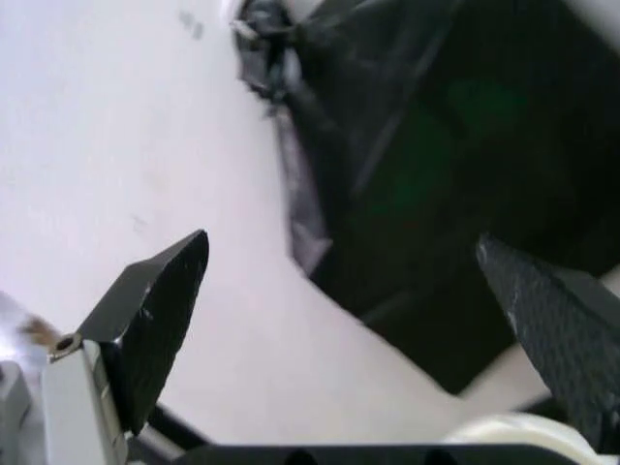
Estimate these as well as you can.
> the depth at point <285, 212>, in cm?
44.5 centimeters.
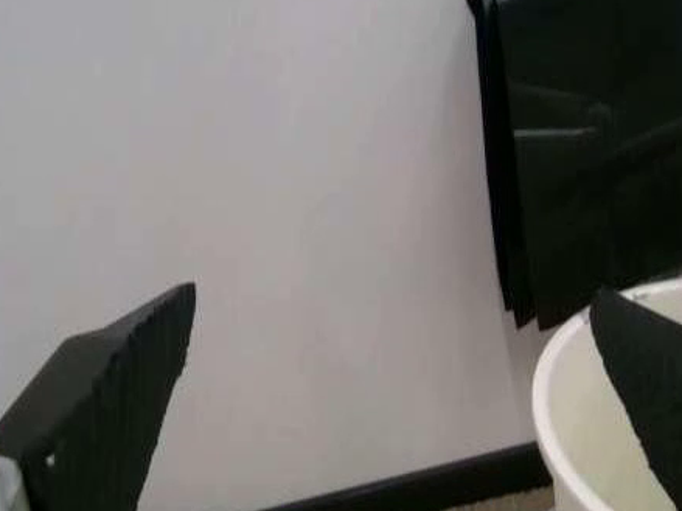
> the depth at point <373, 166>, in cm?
53.4 centimeters.
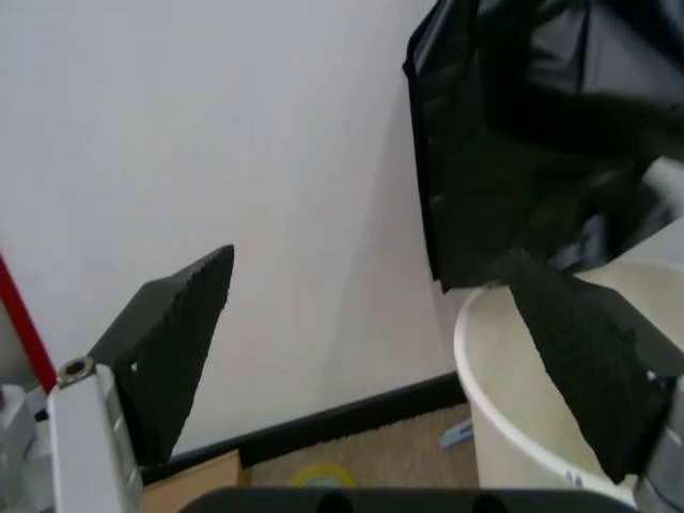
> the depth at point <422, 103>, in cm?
43.4 centimeters.
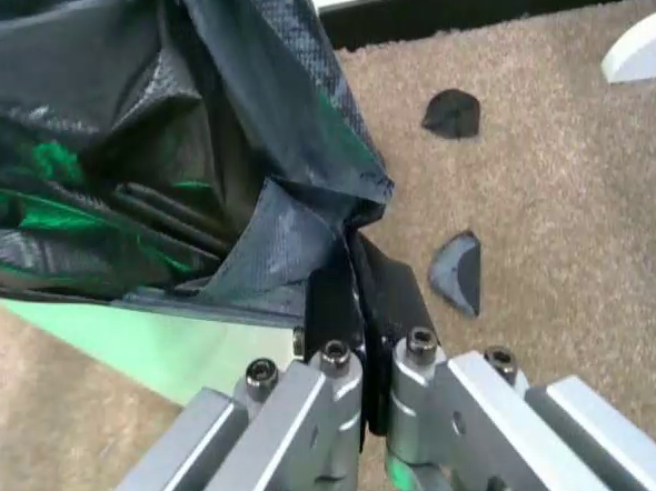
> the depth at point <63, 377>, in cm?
36.4 centimeters.
